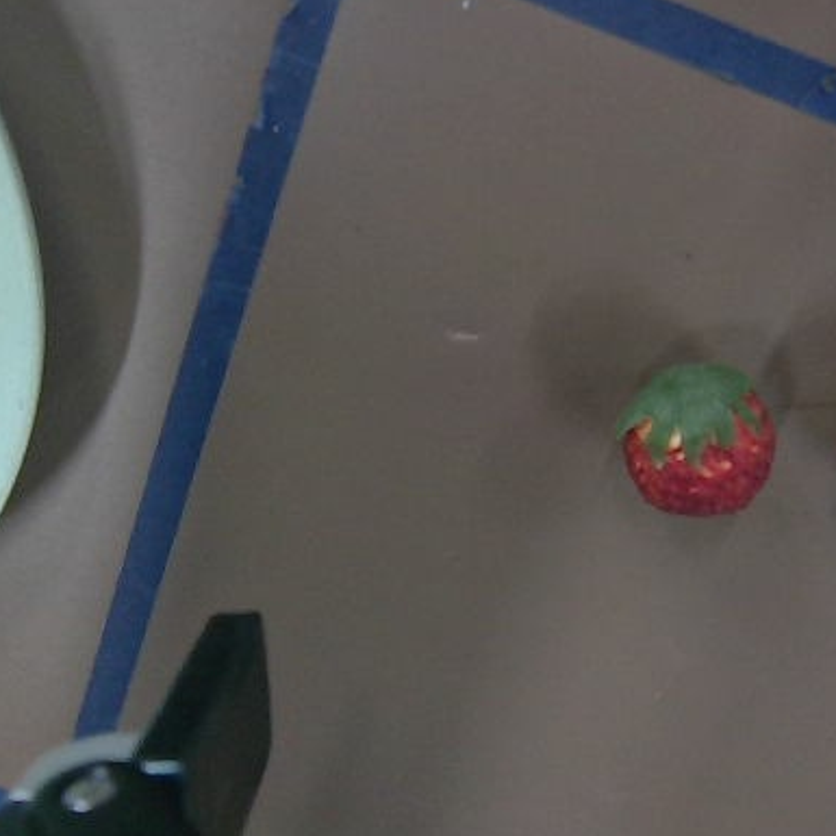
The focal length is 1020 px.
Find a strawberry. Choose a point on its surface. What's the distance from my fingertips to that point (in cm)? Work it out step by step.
Where the fingertips would meet: pixel (568, 636), depth ≈ 15.9 cm
Strawberry: pixel (698, 431), depth ≈ 20.0 cm
Ahead = object depth - fingertip depth = 20.0 - 15.9 = 4.1 cm
Right of the fingertips ≈ 2.9 cm
Down from the fingertips ≈ -3.1 cm
Straight-line distance = sqrt(ahead^2 + right^2 + down^2) = sqrt(4.1^2 + 2.9^2 + (-3.1)^2) = 5.9 cm
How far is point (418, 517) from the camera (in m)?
0.23
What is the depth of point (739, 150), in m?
0.20
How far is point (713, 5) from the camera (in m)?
0.19
